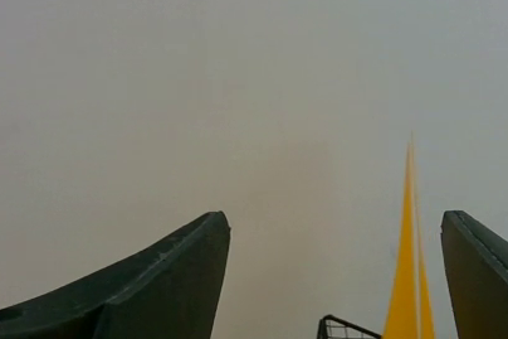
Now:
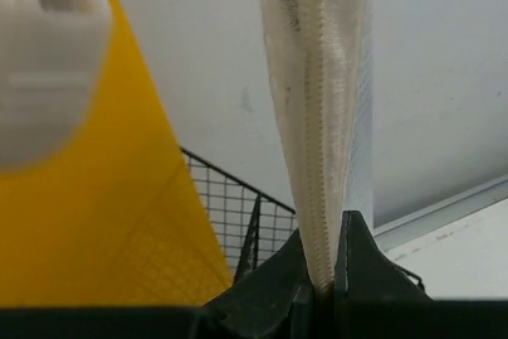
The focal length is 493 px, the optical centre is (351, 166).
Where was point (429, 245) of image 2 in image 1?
out of view
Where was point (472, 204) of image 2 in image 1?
out of view
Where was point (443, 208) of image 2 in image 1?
out of view
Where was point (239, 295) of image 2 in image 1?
on the gripper
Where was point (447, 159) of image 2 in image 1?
out of view
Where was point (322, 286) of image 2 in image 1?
moved
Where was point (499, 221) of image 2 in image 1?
out of view
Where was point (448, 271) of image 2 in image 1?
out of view
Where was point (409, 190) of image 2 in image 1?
out of view
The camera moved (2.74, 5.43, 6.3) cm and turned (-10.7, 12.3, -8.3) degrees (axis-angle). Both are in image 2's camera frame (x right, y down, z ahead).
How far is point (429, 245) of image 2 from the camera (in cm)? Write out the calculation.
Same point in image 1: out of view, so can't triangulate
Estimated depth ≈ 62.9 cm
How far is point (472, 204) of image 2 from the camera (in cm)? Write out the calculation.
Same point in image 1: out of view, so can't triangulate
Estimated depth ≈ 73.6 cm
